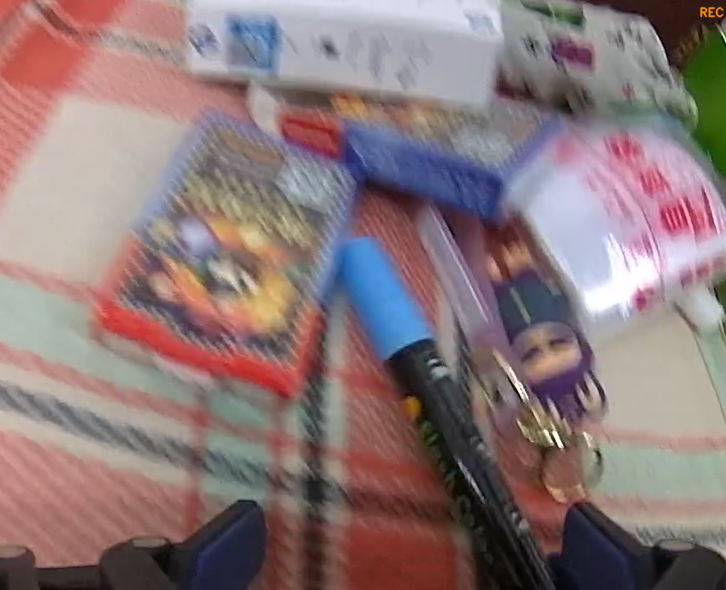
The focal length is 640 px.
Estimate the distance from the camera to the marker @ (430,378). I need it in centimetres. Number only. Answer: 17.6
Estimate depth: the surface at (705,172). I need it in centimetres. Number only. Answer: 23.0
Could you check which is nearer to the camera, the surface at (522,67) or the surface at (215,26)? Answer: surface at (215,26)
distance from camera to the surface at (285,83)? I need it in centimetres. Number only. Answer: 22.1
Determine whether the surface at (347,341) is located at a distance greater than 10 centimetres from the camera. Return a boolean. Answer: true
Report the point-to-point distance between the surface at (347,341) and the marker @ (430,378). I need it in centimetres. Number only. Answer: 3.1
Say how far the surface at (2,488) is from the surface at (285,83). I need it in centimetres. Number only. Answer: 16.2
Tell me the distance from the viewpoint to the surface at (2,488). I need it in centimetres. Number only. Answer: 13.2
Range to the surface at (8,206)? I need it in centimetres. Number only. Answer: 17.4
